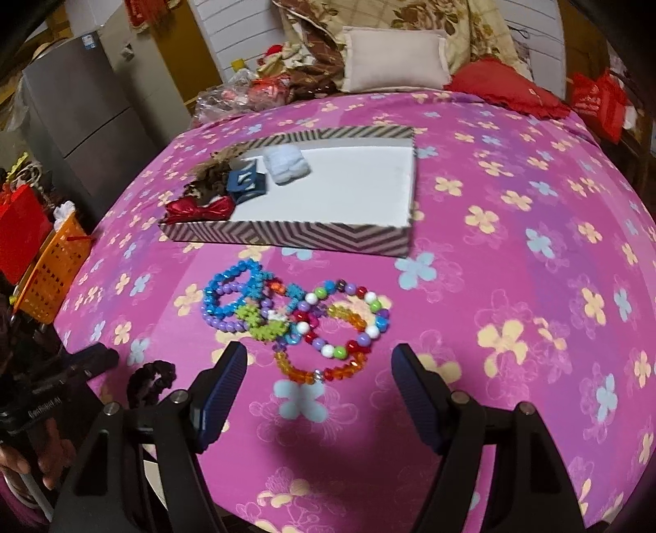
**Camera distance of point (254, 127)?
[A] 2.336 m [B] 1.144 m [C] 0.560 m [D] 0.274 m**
C

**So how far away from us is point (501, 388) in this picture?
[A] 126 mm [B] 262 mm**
A

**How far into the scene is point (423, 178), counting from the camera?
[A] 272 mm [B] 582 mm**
A

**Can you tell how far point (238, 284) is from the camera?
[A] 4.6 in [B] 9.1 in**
B

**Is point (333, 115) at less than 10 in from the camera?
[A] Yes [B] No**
B

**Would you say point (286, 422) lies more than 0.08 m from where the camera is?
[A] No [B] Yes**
B

